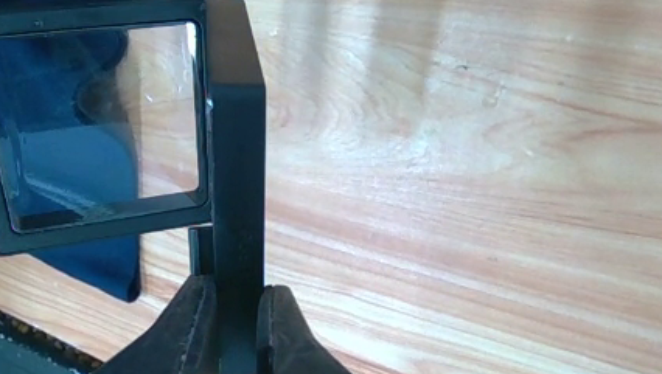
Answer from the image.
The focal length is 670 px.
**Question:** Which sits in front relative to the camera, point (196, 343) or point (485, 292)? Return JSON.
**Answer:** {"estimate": "point (196, 343)"}

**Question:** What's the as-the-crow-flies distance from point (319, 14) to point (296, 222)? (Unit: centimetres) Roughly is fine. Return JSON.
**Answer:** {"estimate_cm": 8}

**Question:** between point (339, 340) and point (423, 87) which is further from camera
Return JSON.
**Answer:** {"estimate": "point (339, 340)"}

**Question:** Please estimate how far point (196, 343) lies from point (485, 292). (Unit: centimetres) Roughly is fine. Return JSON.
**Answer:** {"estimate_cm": 17}

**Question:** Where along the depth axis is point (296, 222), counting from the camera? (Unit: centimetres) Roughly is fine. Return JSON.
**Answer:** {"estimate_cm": 28}

